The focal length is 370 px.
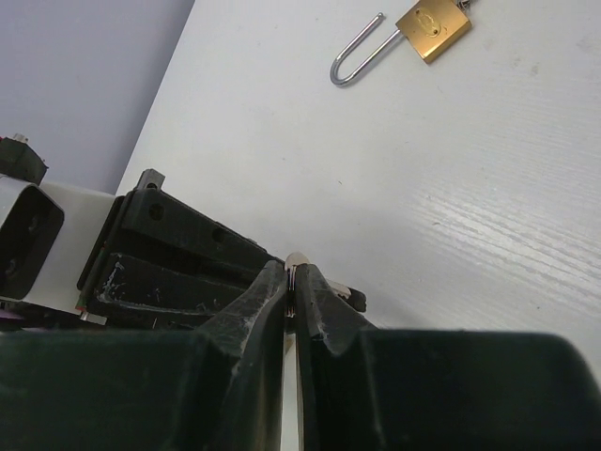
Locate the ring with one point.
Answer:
[298, 260]

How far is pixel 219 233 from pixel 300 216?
0.695 ft

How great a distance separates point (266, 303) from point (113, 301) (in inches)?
3.78

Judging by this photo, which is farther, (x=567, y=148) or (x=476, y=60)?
(x=476, y=60)

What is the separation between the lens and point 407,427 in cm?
2.8

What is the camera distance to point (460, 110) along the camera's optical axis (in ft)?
0.995

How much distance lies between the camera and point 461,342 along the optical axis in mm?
32

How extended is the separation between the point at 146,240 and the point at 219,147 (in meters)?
0.371

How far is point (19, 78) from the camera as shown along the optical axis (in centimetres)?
58.9

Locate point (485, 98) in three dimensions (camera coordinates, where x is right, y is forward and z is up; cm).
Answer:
(14.9, 29.2, 9.9)

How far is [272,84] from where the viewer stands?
0.475m

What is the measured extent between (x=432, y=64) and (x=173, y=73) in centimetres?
51.2

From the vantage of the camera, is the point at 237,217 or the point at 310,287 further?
the point at 237,217

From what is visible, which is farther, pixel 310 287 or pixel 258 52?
pixel 258 52

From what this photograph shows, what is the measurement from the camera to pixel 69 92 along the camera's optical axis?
64.0 centimetres

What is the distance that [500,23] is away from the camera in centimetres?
29.8

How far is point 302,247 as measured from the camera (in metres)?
0.381

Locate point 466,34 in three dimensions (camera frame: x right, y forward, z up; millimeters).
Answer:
(145, 315, 162)
